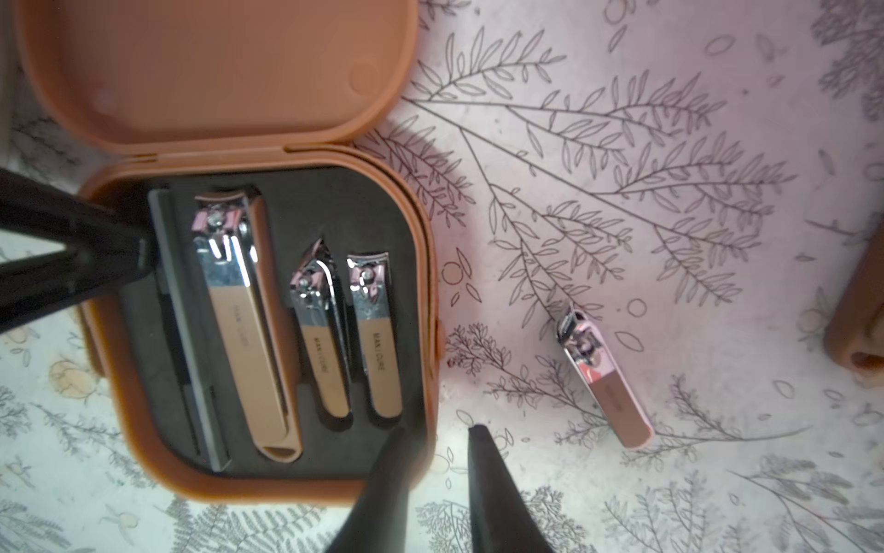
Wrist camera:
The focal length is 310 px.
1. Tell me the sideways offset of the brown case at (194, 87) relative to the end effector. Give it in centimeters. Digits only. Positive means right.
-7.1
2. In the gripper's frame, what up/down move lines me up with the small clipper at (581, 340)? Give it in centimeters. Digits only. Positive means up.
2.7
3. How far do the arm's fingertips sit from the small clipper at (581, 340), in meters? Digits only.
0.054
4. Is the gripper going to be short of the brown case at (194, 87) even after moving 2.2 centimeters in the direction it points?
Yes
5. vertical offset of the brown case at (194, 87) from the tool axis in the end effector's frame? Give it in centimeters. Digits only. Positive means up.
9.2
